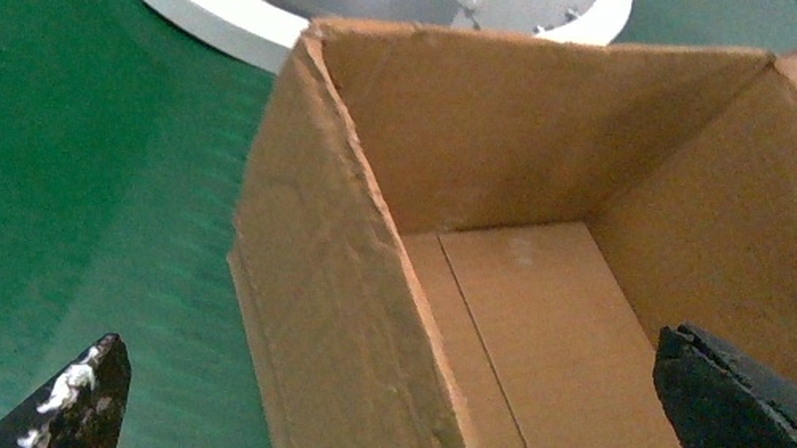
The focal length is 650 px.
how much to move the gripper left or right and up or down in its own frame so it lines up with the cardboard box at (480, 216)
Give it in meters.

right: 0.092 meters / down: 0.178 meters

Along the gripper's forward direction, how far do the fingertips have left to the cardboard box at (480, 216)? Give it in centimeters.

33.0 centimeters

